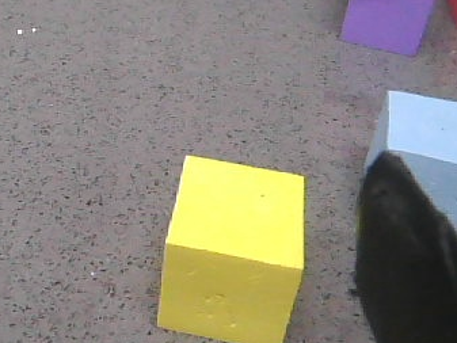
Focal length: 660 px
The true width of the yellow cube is 5.9 cm.
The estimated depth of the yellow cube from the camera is 28.9 cm.
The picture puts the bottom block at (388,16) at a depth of 53.1 cm.
